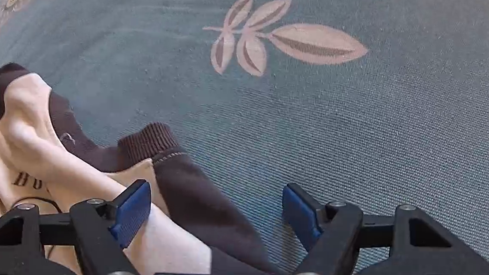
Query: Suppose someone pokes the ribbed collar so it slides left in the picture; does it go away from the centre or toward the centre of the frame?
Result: Away from the centre
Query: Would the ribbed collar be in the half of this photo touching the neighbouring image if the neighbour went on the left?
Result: Yes
